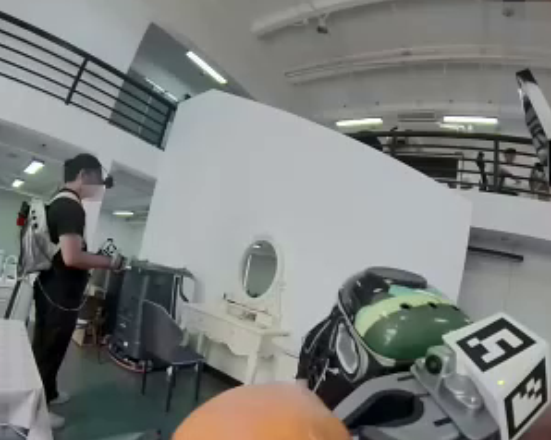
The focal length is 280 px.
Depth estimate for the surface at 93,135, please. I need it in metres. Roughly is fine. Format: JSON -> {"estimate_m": 3.35}
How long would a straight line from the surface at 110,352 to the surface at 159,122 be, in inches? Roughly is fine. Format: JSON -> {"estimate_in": 134}
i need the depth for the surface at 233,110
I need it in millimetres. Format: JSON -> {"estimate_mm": 3568}
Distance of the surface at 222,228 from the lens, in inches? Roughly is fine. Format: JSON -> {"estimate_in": 120}
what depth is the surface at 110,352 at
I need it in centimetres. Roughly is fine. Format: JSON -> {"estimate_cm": 238}
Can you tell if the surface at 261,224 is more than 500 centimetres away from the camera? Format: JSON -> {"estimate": false}
